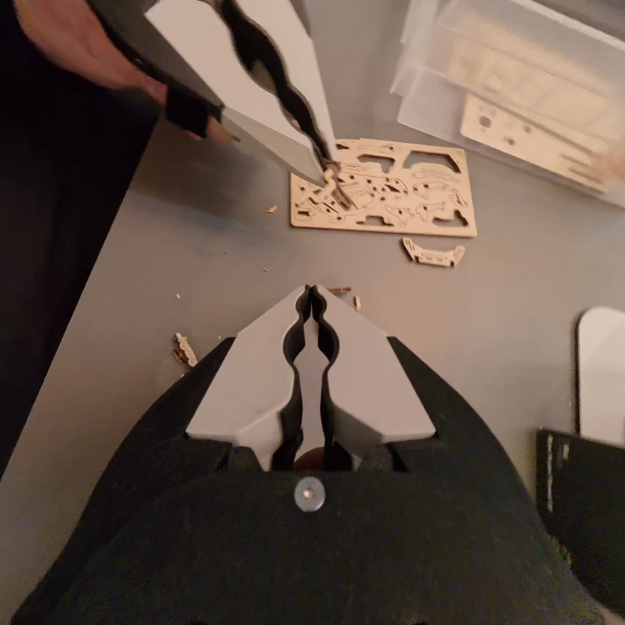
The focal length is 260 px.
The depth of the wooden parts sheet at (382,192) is 0.23m.
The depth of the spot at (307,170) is 0.15m.
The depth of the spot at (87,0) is 0.10m.
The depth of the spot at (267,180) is 0.22m.
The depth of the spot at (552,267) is 0.24m.
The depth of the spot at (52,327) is 0.17m.
